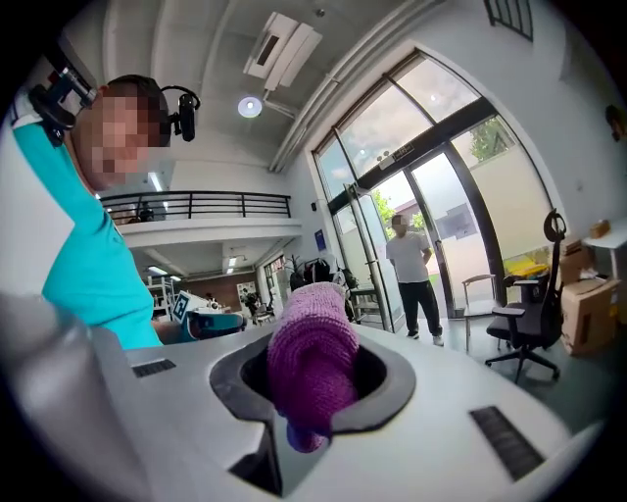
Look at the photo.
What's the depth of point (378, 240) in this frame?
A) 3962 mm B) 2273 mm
B) 2273 mm
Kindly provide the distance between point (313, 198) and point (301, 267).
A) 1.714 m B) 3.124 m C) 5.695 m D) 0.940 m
A) 1.714 m
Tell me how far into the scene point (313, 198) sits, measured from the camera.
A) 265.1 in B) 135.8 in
B) 135.8 in
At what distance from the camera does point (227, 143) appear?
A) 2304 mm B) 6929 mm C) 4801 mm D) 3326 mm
D) 3326 mm
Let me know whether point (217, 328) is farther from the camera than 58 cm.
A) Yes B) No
B) No
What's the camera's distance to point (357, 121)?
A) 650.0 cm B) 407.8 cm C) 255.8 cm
C) 255.8 cm
